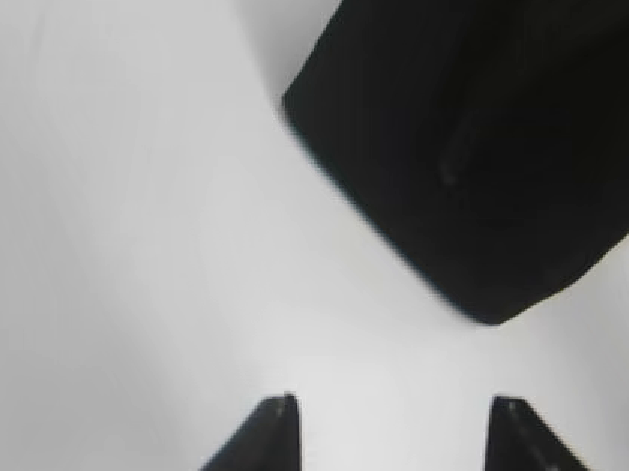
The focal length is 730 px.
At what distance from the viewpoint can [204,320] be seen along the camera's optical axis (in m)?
0.336

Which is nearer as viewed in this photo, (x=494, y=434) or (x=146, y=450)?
(x=494, y=434)

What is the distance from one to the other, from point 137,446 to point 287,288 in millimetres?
93

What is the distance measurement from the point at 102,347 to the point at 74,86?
0.391 ft

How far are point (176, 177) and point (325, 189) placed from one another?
6.9 cm

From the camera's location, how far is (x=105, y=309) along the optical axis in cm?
33.0

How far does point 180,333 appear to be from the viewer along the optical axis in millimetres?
333

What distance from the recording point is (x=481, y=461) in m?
0.328

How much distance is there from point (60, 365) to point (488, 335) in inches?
7.46

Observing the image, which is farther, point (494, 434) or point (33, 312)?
point (33, 312)

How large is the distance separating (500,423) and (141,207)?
261 mm

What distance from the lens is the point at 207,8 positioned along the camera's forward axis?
367mm

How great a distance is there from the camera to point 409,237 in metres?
0.337

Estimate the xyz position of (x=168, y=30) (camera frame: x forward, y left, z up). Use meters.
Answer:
(0.361, 0.068, 0.097)

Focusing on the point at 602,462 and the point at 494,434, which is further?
the point at 602,462

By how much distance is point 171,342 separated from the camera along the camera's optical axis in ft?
1.088

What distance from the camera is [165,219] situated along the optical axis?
1.120ft

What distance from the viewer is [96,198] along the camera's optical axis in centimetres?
33.9

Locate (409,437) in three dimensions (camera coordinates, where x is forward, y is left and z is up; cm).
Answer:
(32.7, -4.2, -9.1)

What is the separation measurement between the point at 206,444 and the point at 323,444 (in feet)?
0.166

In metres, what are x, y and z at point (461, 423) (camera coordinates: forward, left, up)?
(0.330, -0.067, -0.086)
